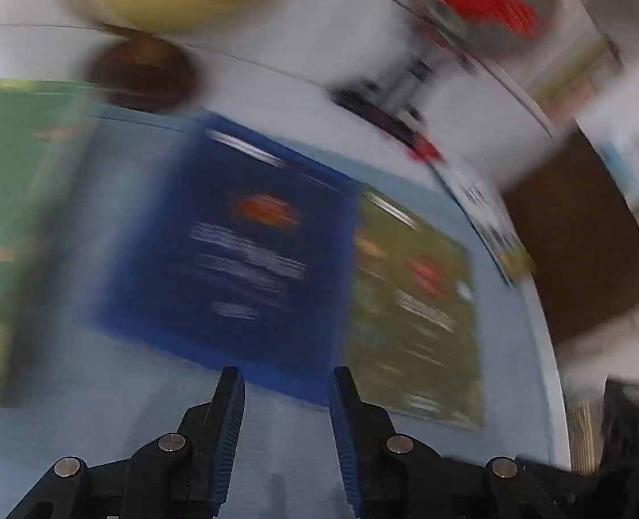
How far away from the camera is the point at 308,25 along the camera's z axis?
370mm

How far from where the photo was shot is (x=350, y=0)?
34.3 cm

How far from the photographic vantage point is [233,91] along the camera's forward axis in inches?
13.80

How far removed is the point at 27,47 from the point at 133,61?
148 millimetres

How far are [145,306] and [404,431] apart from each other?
0.211m

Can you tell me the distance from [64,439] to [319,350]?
175 mm

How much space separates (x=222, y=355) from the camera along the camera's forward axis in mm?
203

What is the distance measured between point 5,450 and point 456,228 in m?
0.498

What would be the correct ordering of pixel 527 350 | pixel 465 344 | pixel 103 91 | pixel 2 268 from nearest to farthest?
pixel 2 268 < pixel 103 91 < pixel 465 344 < pixel 527 350

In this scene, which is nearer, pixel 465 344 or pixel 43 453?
pixel 43 453

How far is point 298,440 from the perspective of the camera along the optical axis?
0.665 ft

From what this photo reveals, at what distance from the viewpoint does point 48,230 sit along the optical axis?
0.173 metres

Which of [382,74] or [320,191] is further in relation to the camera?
[382,74]

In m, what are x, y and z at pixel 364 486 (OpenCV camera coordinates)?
(0.011, 0.049, 0.065)

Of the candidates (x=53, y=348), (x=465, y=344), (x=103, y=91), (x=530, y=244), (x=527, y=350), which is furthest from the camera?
(x=530, y=244)

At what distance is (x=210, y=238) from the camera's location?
0.777 ft

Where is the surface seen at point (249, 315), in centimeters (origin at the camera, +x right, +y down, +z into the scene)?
(-4.6, 3.6, 22.6)

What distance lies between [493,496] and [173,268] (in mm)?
209

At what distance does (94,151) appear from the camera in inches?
8.51

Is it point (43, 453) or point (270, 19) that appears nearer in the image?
point (43, 453)

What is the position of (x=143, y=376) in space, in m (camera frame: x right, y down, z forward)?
(-0.098, 0.065, 0.171)

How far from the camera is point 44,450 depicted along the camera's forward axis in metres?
0.120

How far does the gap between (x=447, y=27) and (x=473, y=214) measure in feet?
0.888
